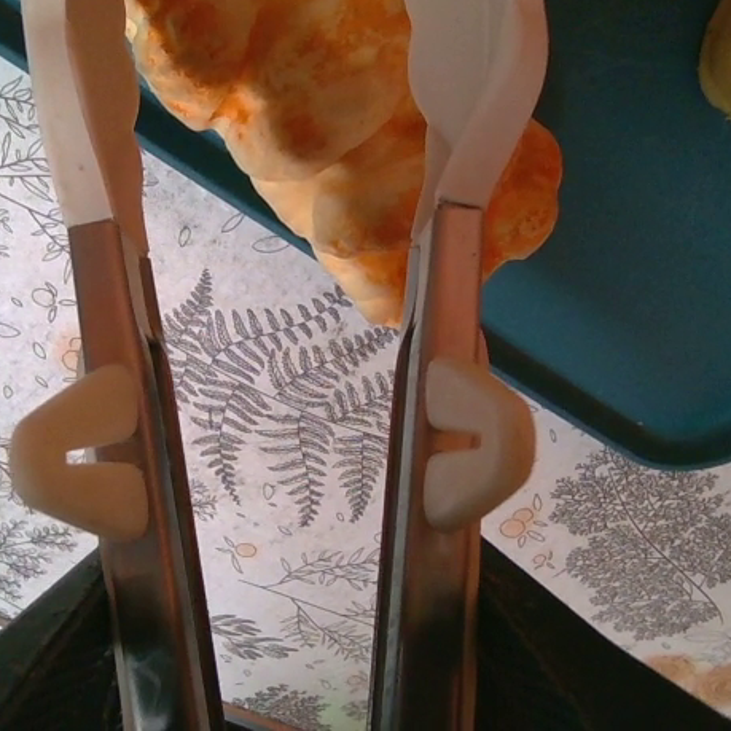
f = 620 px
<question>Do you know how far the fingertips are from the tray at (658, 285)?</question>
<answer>Approximately 0.158 m.</answer>
